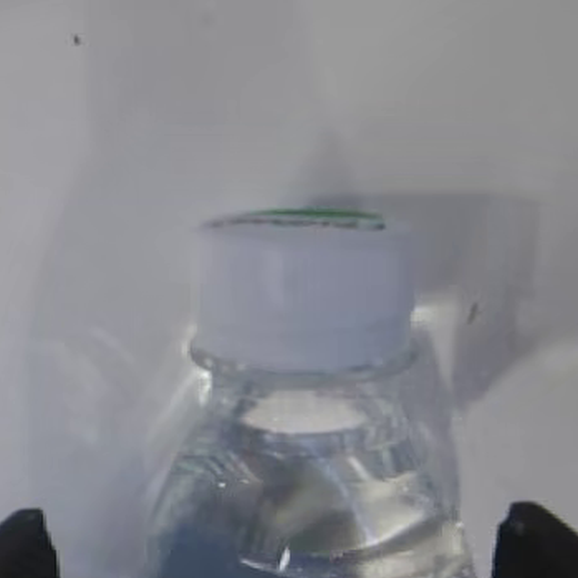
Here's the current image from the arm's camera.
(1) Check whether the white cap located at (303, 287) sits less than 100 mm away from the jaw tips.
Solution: yes
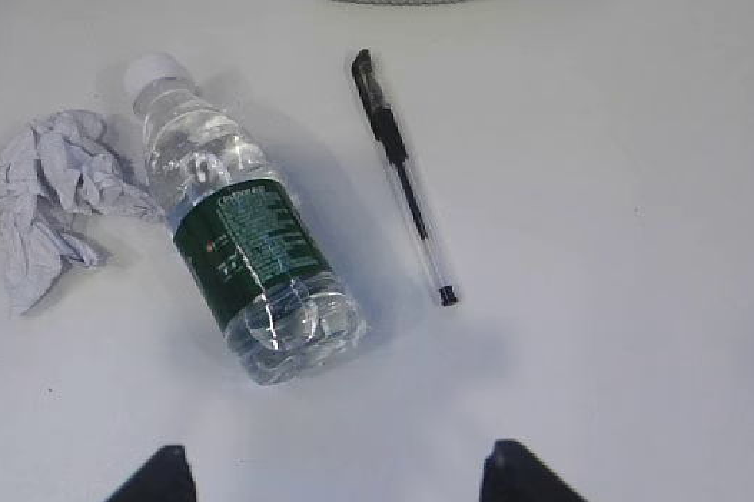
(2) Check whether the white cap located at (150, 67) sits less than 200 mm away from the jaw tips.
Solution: no
